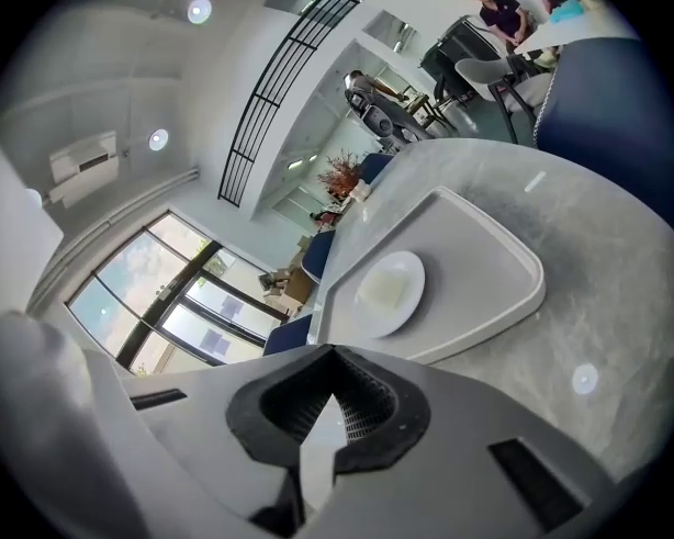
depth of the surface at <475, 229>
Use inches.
Depth: 7.2 inches.
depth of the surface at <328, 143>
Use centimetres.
Roughly 502.6 centimetres from the viewpoint.
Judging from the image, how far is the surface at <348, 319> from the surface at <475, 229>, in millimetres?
Roughly 283 millimetres.
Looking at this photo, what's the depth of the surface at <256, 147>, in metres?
About 3.304 metres from the camera.
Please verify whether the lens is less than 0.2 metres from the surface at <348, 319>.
No.
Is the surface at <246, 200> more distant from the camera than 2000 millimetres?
Yes.
